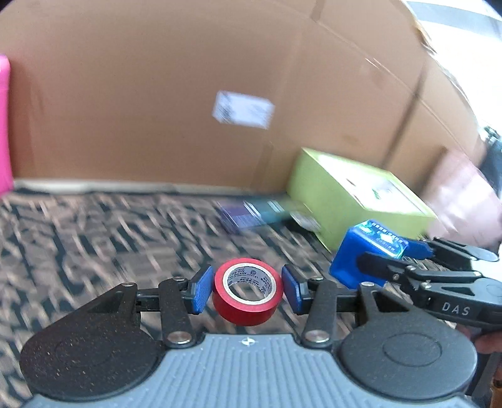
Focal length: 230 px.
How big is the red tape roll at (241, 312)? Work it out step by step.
Real size ≈ 3.9 cm
Edges: (214, 288), (282, 296)
Apparent size = √((282 − 214)² + (296 − 288)²) = 68 px
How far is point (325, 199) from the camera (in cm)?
35.7
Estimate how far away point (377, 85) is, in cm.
37.3
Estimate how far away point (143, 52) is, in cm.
23.3
